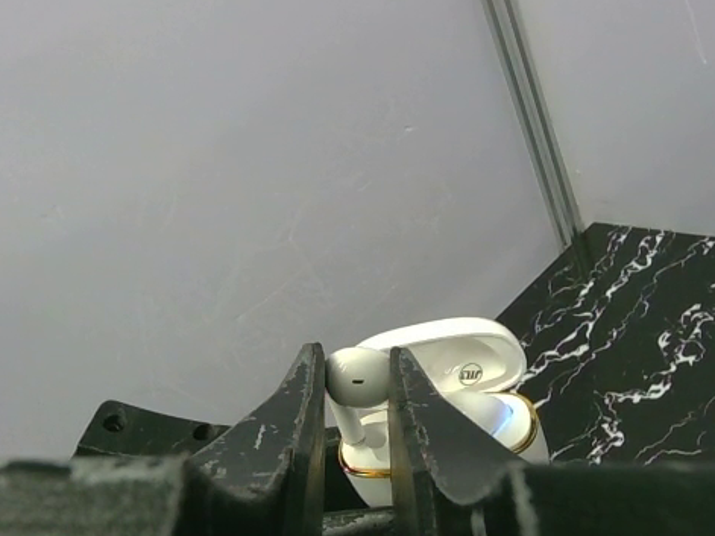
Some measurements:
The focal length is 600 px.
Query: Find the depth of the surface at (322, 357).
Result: 13.8 cm
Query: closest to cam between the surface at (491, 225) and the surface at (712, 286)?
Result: the surface at (712, 286)
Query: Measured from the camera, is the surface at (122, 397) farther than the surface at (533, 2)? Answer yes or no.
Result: no
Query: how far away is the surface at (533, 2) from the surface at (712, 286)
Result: 40.4 cm
